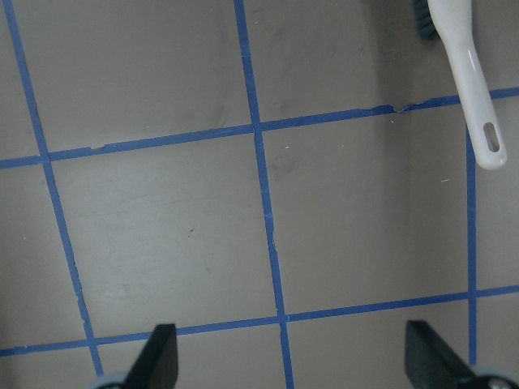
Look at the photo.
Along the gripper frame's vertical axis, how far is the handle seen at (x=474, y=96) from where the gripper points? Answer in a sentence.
To line the gripper up with the handle seen at (x=474, y=96) in its own frame, it must move 13.0 centimetres up.
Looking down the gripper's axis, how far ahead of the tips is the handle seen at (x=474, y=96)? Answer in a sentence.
Along the gripper's pointing direction, the handle seen at (x=474, y=96) lies ahead of the fingertips by 19.3 centimetres.
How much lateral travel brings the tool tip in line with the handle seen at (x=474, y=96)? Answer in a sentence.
The off-center distance of the handle seen at (x=474, y=96) from the gripper centerline is 18.2 centimetres right.
